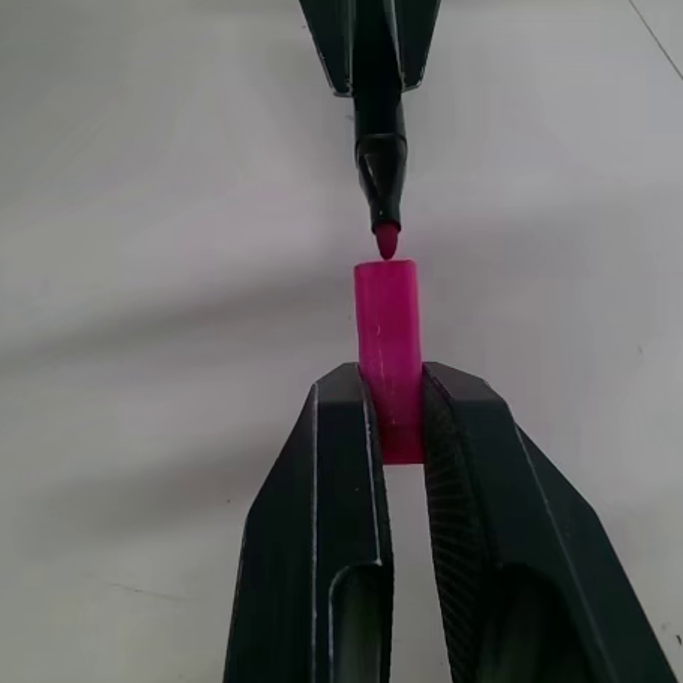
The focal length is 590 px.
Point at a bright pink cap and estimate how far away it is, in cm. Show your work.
Location: (388, 343)
Endpoints: (384, 260), (397, 463)
Size in the image = √((397 − 384)² + (463 − 260)²) = 203 px
Real size ≈ 3.3 cm
Distance from the camera = focal length × real size ÷ size in the image = 590 × 3.3 ÷ 203 = 9.6 cm
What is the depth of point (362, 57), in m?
0.12
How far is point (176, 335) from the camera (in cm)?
16.2
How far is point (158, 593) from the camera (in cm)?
13.4
